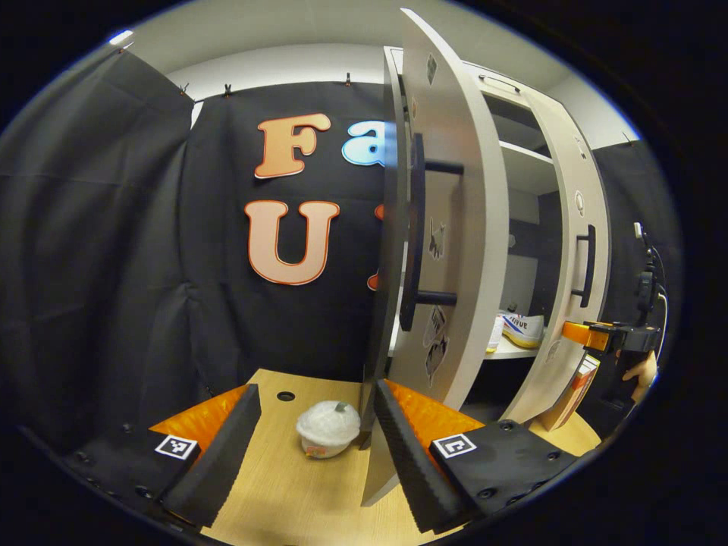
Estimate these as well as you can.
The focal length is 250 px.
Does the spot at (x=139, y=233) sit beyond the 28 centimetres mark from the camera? yes
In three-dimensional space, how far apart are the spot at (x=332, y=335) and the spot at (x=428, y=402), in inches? 29.0 inches
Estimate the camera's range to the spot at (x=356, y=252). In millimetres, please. 785 millimetres
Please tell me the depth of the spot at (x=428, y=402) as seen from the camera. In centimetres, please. 11.6 centimetres
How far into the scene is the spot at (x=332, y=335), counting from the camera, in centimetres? 81.8 centimetres
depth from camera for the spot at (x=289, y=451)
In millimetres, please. 413 millimetres
